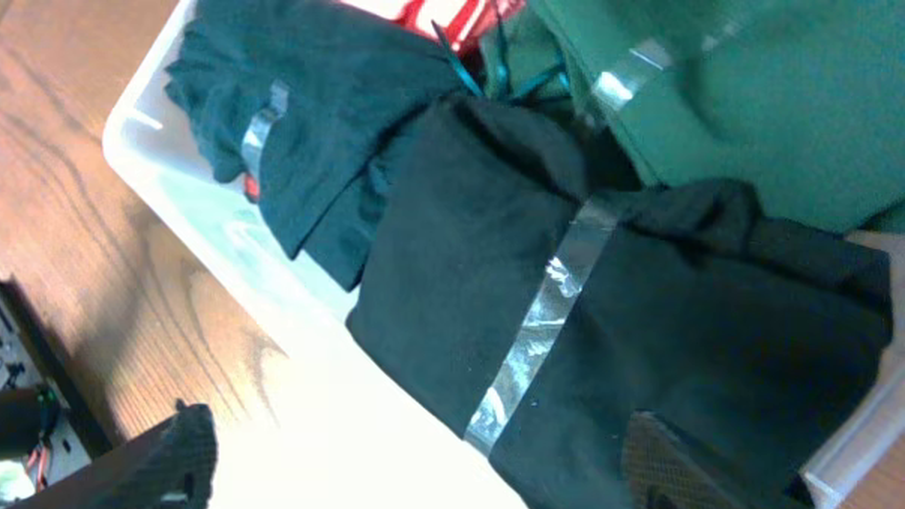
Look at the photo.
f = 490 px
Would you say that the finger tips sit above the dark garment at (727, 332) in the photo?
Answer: No
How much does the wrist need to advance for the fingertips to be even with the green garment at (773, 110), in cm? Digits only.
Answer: 9
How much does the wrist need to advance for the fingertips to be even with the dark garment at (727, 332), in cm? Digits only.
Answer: 6
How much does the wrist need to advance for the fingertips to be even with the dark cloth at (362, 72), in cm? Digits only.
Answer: 16
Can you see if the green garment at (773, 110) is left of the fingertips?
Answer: No
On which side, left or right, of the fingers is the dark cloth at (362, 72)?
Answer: left
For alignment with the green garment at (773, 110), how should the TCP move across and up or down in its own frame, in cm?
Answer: right: 11; up: 5
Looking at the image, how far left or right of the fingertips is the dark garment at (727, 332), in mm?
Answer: right: 95
